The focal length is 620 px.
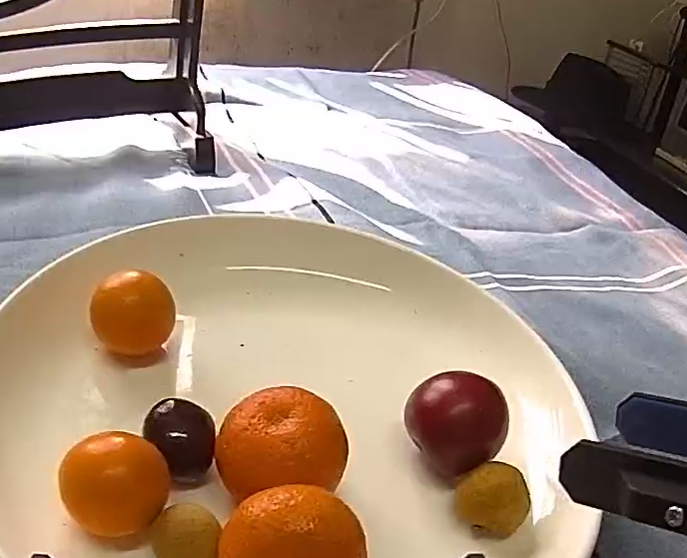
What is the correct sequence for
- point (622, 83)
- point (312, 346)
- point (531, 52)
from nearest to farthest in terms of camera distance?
point (312, 346), point (622, 83), point (531, 52)

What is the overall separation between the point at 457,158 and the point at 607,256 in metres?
0.187

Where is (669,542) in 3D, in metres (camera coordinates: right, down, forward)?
(0.153, 0.109, 0.233)

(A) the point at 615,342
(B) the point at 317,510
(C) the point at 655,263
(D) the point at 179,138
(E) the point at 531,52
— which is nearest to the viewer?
(B) the point at 317,510

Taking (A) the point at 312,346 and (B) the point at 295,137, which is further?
(B) the point at 295,137

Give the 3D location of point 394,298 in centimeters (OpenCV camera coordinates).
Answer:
(2.7, 1.0, 32.2)

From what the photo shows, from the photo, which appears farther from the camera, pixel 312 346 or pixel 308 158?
pixel 308 158

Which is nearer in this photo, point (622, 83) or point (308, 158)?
point (308, 158)

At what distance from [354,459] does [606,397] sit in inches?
5.91

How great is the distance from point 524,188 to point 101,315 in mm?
433

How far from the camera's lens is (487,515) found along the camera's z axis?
201 millimetres

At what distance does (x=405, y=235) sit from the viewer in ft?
1.426

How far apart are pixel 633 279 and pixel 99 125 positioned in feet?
1.571

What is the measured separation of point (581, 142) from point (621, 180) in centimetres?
13.8

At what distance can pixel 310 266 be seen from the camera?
1.077ft

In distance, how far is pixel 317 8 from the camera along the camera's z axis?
3.932 ft

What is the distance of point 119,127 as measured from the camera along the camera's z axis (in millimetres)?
532

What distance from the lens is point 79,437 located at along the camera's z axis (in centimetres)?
21.6

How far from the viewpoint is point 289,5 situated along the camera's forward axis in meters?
1.173

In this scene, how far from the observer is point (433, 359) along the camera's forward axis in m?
0.300

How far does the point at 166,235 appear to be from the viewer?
308 millimetres

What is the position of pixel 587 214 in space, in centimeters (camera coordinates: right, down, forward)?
(22.8, -6.8, 54.5)

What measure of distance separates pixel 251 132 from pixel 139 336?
13.86 inches
